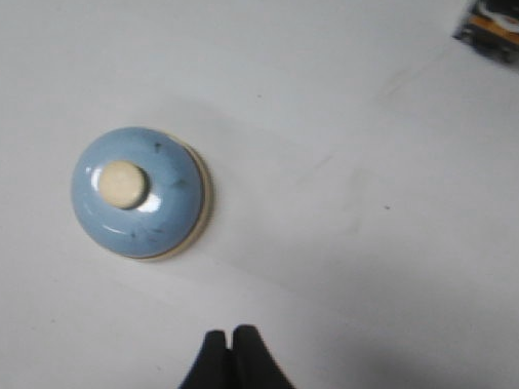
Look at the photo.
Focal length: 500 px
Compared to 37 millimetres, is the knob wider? no
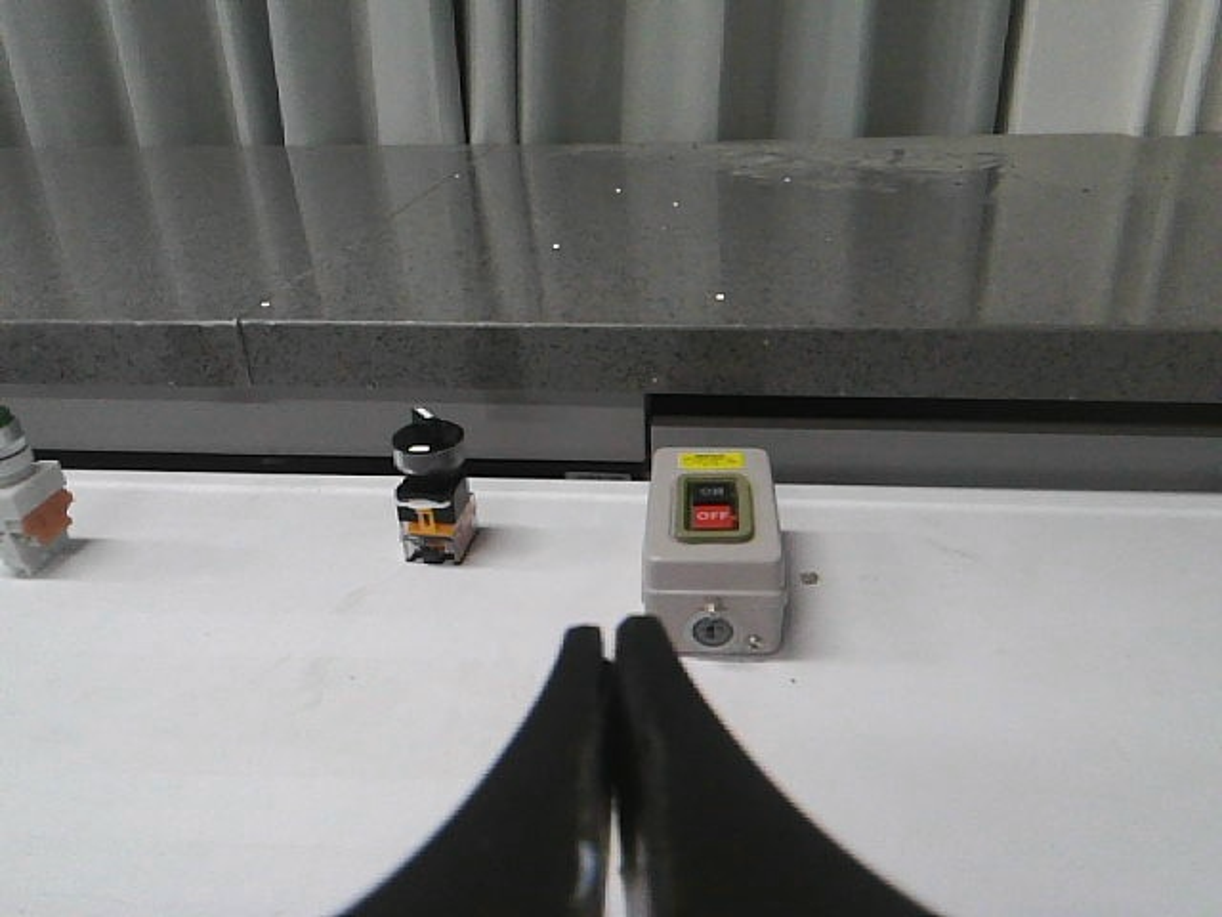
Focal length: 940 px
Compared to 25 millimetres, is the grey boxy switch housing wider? yes
